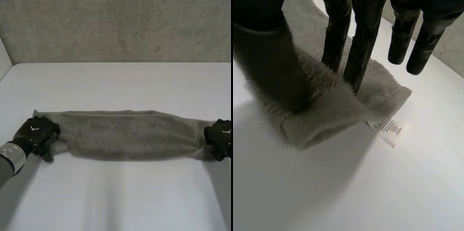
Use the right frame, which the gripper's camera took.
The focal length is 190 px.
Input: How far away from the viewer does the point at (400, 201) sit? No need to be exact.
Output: roughly 18 cm
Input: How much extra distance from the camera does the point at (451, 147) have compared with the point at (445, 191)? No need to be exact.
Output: roughly 6 cm
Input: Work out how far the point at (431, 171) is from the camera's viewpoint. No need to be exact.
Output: roughly 23 cm
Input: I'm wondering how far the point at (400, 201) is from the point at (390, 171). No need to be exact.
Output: roughly 3 cm
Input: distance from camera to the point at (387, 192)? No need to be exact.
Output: roughly 19 cm
